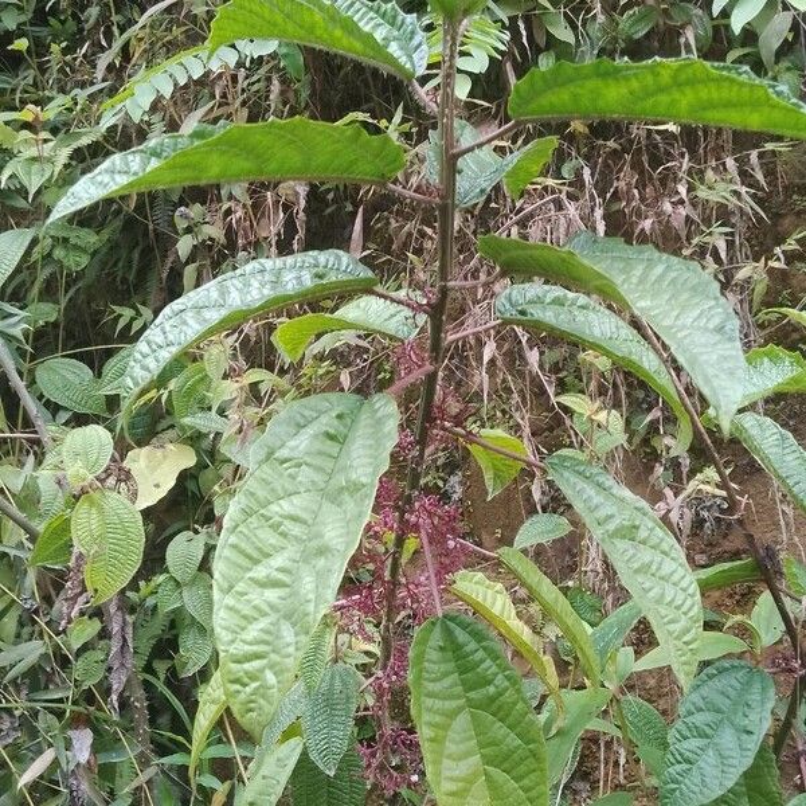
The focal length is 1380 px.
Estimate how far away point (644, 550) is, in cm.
88.1
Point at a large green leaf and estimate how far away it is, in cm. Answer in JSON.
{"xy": [239, 159], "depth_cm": 78.3}
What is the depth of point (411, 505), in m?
0.98
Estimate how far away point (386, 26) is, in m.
0.88
